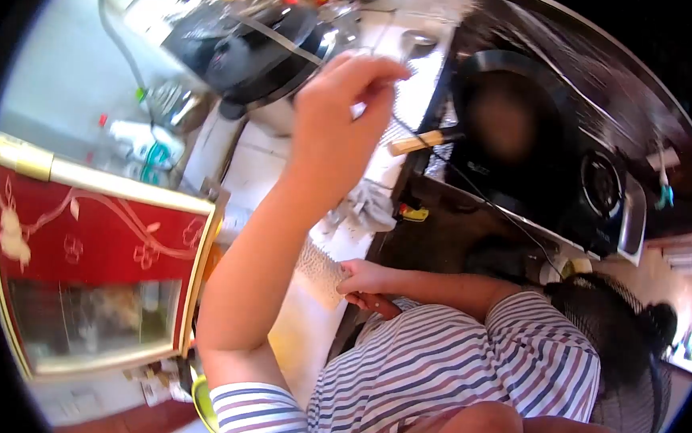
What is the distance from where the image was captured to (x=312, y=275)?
450mm

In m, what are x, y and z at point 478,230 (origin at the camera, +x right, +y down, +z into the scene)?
(0.699, 0.076, 1.163)

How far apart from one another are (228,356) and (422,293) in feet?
0.991

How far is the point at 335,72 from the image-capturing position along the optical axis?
133 millimetres

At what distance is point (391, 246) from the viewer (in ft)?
4.378

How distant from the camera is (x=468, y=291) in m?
0.350

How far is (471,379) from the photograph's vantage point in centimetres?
16.2

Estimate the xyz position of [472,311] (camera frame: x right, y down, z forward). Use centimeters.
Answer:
(19.0, 14.6, 31.8)

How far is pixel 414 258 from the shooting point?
4.330 ft

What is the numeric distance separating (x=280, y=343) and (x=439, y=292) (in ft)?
1.295

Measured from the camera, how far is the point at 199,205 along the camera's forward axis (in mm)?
432

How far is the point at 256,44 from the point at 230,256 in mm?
401

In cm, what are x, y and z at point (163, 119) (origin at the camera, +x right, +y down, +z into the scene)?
(-48.2, -24.9, 47.2)

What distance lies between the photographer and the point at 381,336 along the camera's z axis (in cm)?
31.2

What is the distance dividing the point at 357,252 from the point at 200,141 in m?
0.520

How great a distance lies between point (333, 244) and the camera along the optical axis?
1.775ft
